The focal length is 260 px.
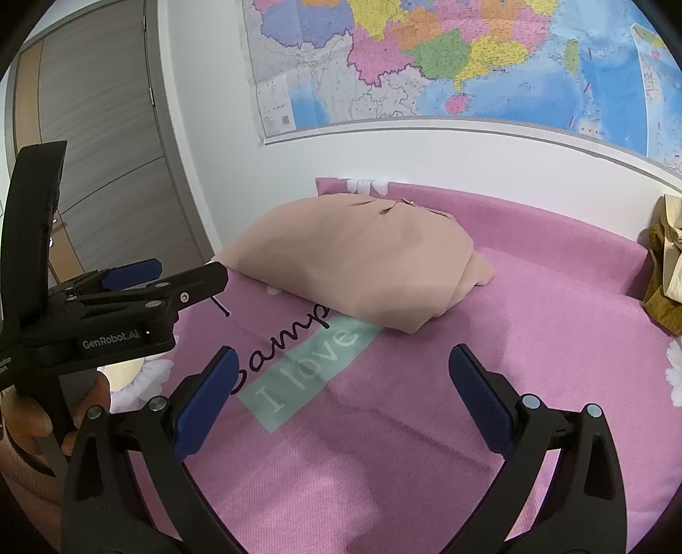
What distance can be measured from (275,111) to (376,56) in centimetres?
28.7

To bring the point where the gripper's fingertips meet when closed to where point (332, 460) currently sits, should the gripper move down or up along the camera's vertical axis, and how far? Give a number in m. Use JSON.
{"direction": "down", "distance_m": 0.069}

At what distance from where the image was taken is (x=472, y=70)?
8.33 inches

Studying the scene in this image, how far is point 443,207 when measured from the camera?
33.3cm

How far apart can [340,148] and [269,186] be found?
288 mm

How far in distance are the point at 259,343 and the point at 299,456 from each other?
0.11 metres

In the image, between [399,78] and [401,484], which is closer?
[401,484]

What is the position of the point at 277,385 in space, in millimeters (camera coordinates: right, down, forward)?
(-48, 78, 179)

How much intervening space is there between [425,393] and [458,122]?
31.0cm

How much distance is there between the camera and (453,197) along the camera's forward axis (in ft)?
1.03

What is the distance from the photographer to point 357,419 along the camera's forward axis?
0.486 feet

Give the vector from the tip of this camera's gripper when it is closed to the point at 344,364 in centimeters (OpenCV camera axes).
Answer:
(0.1, 2.7, 6.0)

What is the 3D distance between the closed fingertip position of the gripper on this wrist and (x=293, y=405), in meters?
0.07

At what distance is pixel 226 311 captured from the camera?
0.845 feet

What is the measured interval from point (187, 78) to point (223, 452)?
3.766 feet

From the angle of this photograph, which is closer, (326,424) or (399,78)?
(326,424)

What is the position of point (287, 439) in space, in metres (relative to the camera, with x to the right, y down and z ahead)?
(-0.034, 0.100, 0.140)

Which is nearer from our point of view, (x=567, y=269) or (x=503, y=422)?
(x=503, y=422)

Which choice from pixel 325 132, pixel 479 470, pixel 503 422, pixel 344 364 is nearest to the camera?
pixel 503 422

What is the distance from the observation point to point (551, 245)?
22.8cm

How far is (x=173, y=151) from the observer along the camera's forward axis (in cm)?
90.1

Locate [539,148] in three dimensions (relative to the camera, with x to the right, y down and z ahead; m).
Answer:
(0.227, -0.150, 0.210)

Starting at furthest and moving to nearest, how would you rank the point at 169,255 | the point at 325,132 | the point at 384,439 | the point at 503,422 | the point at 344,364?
1. the point at 169,255
2. the point at 325,132
3. the point at 344,364
4. the point at 384,439
5. the point at 503,422

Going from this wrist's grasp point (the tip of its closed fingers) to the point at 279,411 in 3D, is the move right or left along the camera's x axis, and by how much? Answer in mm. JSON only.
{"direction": "left", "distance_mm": 44}

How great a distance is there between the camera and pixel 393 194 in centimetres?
38.6

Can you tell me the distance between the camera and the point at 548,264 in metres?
0.24

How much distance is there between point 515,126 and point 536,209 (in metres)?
0.10
